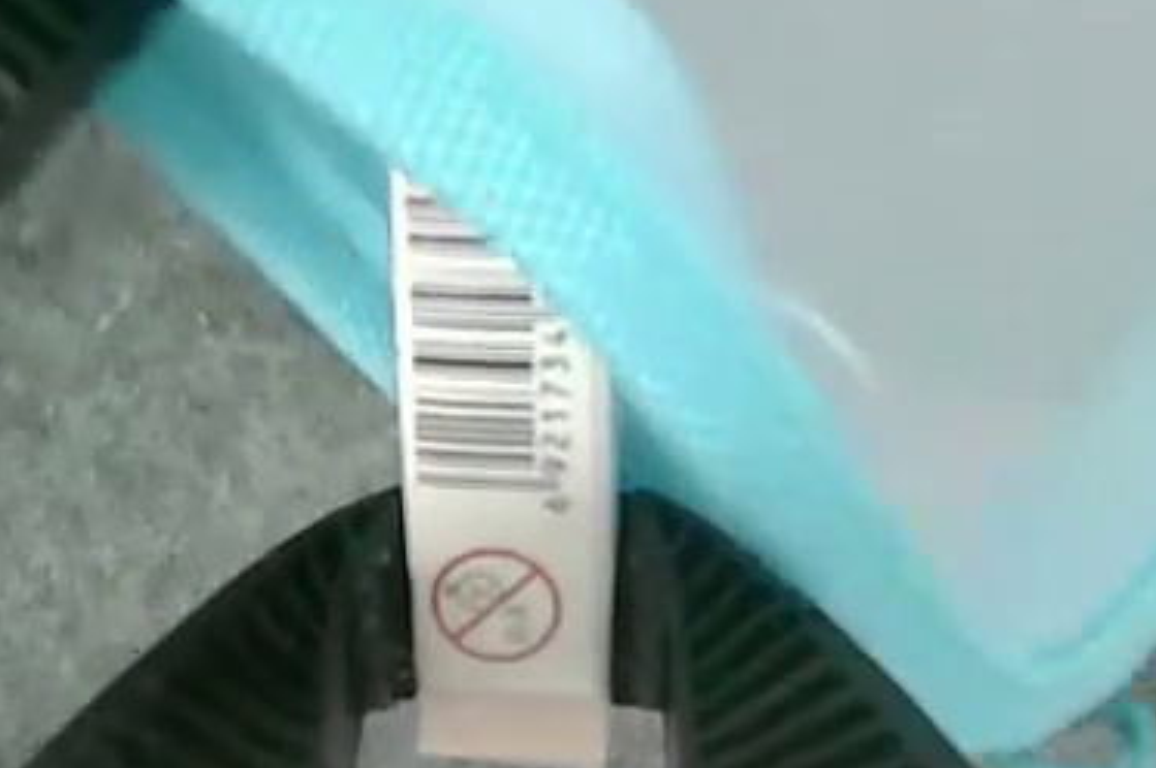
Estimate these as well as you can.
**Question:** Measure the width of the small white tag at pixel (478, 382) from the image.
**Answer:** Something like 1.8 cm.

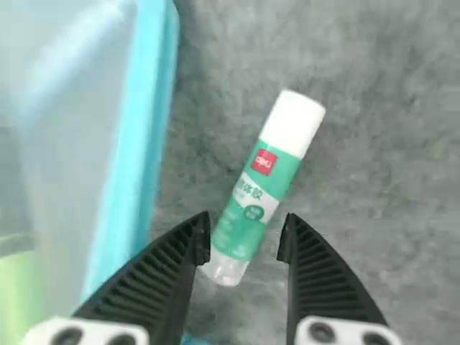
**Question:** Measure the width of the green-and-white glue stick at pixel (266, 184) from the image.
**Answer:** Something like 2.0 cm.

